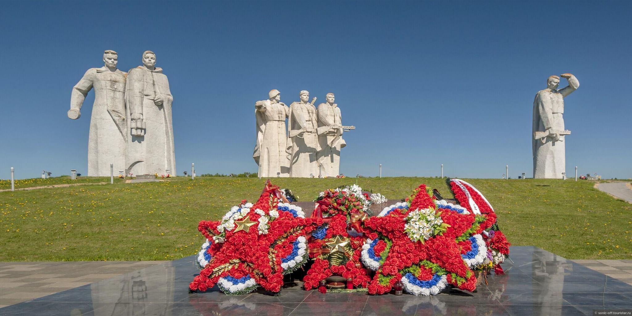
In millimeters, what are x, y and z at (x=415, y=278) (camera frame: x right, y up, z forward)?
(951, -1152, 4359)

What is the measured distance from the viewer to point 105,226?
12688 mm

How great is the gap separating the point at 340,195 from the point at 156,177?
63.1 feet

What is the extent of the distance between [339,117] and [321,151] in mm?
2116

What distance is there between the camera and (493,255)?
5215mm

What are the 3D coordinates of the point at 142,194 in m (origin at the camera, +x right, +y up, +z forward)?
(-6.49, -1.38, 17.08)

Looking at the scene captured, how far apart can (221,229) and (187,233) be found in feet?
25.6

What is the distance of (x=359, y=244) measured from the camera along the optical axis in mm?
4734

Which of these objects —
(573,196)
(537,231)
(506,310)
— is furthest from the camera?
(573,196)

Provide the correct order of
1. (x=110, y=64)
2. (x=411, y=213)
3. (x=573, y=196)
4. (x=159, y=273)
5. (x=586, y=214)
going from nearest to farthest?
(x=411, y=213), (x=159, y=273), (x=586, y=214), (x=573, y=196), (x=110, y=64)

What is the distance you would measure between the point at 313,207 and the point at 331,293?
1356mm

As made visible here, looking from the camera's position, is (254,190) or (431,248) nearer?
(431,248)

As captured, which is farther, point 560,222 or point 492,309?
point 560,222

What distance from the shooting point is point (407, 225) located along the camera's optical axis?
449 centimetres

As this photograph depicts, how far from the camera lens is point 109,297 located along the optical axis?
15.0 ft

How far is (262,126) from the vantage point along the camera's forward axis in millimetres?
24016

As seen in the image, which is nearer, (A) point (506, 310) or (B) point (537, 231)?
(A) point (506, 310)

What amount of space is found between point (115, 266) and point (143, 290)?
330cm

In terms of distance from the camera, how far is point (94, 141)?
73.8 ft

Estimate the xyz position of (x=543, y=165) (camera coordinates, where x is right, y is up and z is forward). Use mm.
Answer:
(11678, -372, 23375)

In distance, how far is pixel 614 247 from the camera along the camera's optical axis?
32.3 ft

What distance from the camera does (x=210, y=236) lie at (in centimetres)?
493

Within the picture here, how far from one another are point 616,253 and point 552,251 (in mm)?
1152
